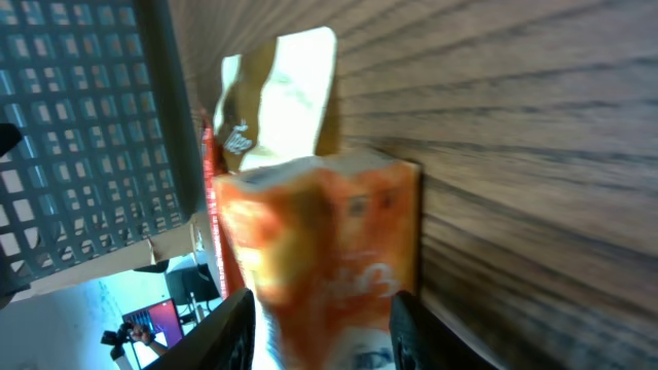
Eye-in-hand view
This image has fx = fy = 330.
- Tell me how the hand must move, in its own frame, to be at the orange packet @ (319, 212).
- Approximately 0.2 centimeters to the left, 3.1 centimeters up and 0.0 centimeters back.
